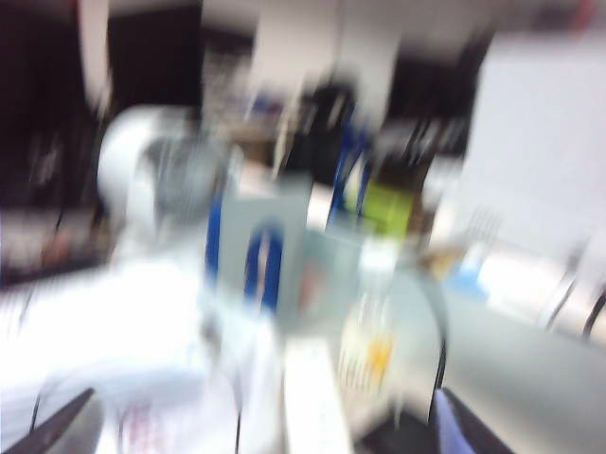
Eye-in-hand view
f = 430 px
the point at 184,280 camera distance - 640 mm
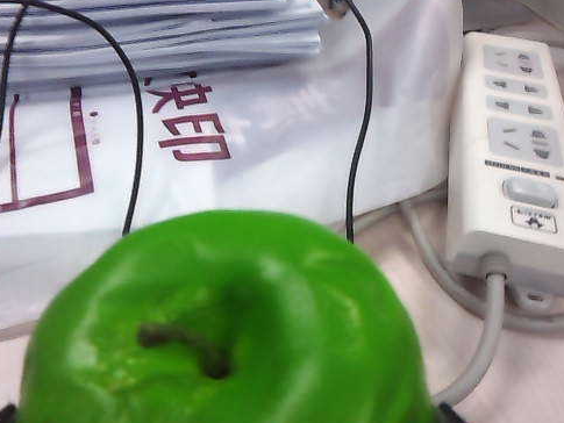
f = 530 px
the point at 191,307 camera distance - 97 mm
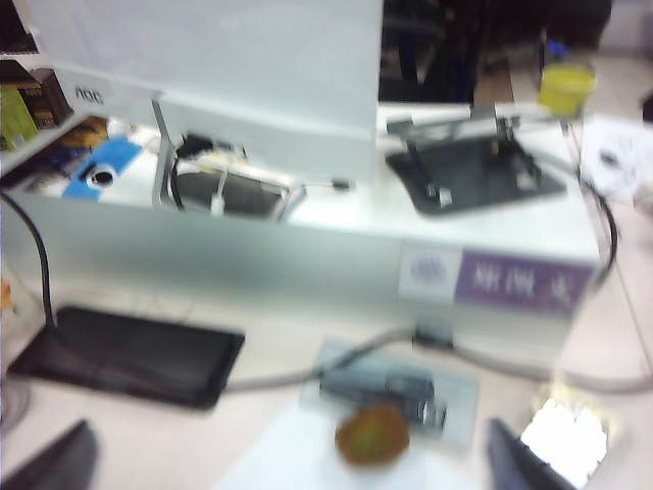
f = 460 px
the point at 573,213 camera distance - 603 mm
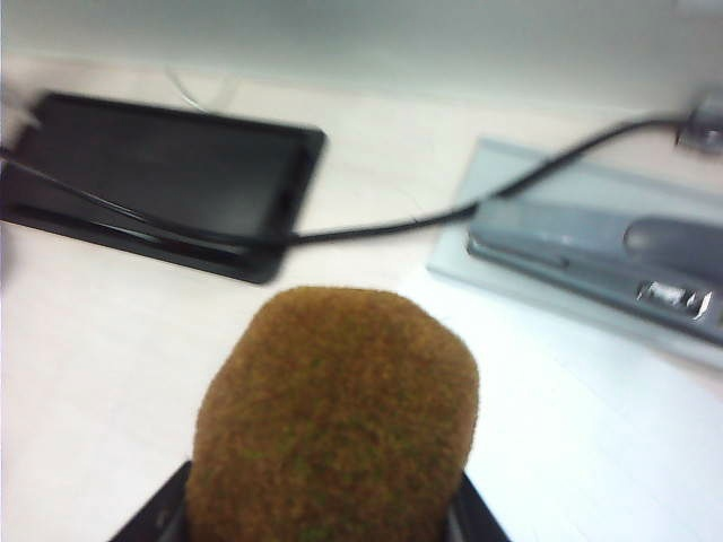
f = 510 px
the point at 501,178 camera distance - 301 mm
